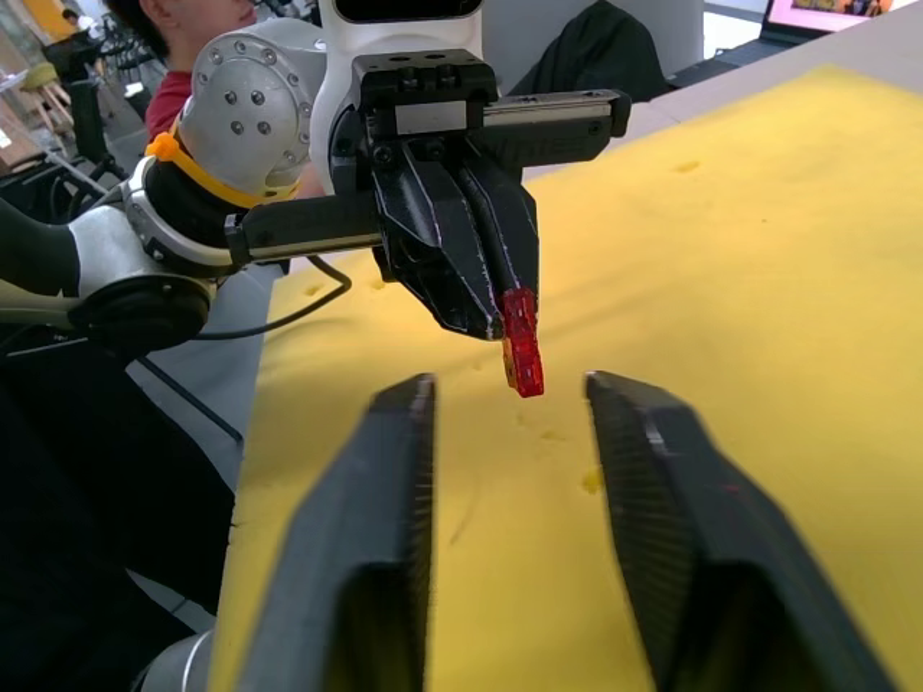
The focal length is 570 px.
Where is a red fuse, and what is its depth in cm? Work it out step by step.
Position in the image: (521, 323)
Edges: (515, 289), (526, 396)
Span in pixels = sqrt((526 - 515)^2 + (396 - 289)^2) = 108 px
Actual span ≈ 1.9 cm
Depth = focal length * actual span / span in pixels = 570 * 1.9 / 108 = 10.0 cm
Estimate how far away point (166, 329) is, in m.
0.292
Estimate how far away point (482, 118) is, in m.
0.150
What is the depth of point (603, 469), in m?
0.098
